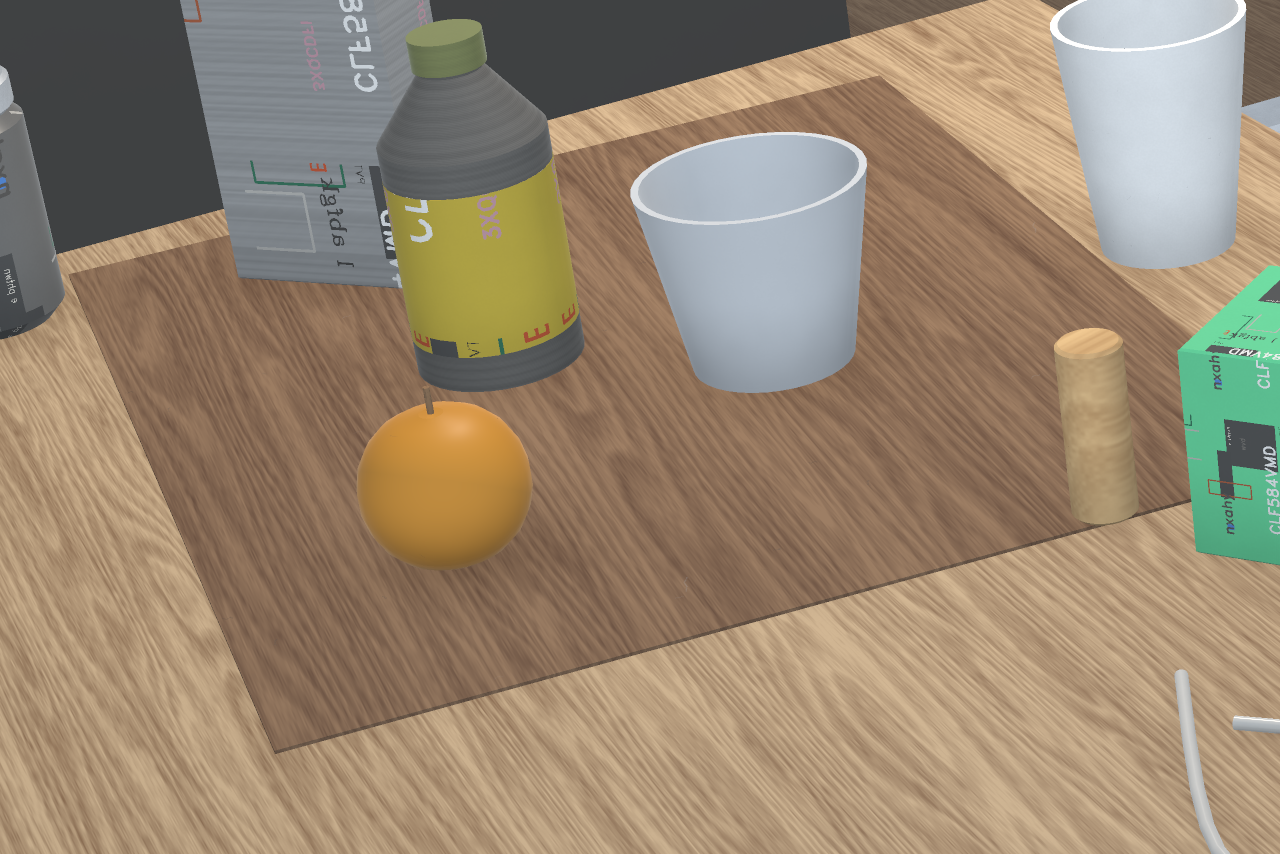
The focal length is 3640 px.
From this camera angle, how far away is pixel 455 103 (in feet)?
4.595

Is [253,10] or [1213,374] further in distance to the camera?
[253,10]

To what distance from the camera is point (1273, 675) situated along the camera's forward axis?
1.153m

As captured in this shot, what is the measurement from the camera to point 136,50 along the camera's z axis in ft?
6.241

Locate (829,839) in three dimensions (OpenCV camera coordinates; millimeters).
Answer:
(58, 125, 1104)

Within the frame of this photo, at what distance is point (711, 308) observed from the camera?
1.381 meters

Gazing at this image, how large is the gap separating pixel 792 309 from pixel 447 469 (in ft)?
0.580

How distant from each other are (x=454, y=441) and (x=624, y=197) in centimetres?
35.2

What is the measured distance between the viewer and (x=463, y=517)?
1.269m

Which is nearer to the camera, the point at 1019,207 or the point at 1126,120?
the point at 1126,120

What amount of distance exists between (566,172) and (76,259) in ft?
0.734

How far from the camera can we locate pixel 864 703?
46.26 inches

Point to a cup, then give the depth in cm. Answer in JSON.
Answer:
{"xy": [1156, 122], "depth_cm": 141.6}

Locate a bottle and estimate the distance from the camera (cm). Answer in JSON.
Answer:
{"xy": [477, 220], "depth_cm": 140.5}

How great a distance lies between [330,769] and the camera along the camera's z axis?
118.7 centimetres

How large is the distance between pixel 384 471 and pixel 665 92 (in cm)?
49.0

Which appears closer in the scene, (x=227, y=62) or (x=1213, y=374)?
(x=1213, y=374)

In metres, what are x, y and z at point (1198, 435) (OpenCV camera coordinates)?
(0.185, 0.003, 1.209)

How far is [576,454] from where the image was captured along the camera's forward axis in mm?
1372
